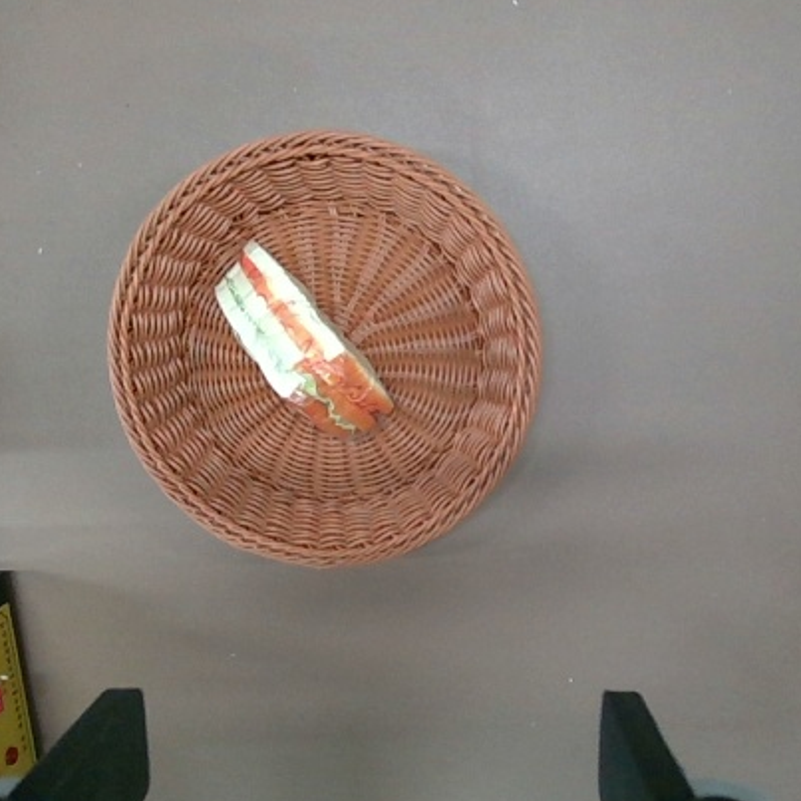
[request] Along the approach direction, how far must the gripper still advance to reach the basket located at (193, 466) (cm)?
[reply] about 39.7 cm
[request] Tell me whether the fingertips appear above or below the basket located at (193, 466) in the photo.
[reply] below
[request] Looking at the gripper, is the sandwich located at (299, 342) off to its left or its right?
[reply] left
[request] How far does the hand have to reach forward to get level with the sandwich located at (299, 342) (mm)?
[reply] about 316 mm
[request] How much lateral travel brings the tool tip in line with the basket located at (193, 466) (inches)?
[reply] left: 6.4 in
